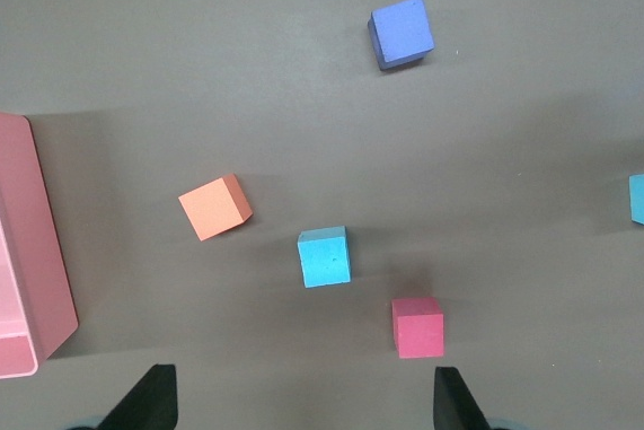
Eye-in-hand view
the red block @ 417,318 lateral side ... right
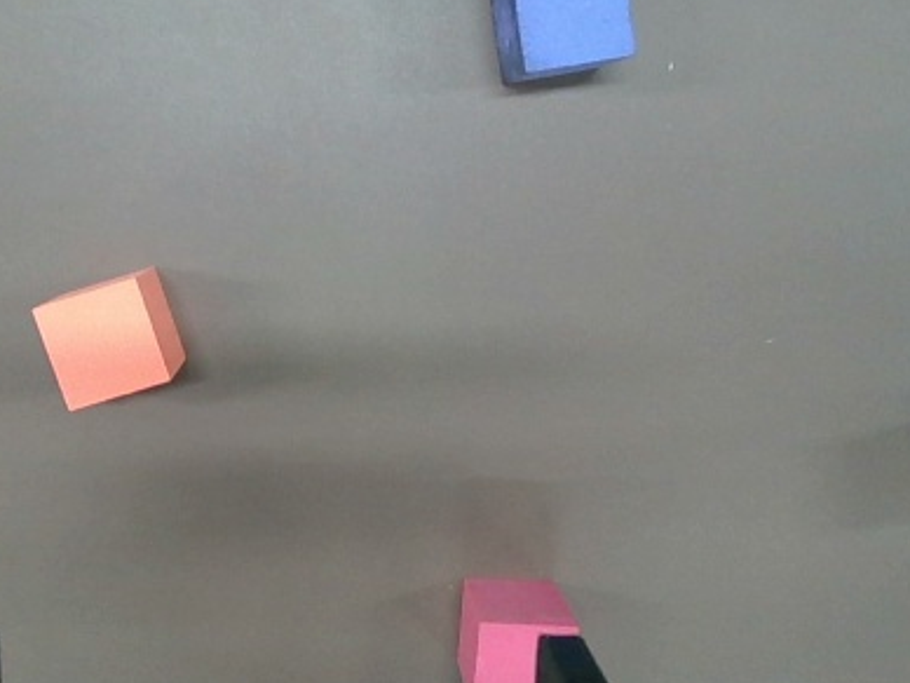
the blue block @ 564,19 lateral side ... right
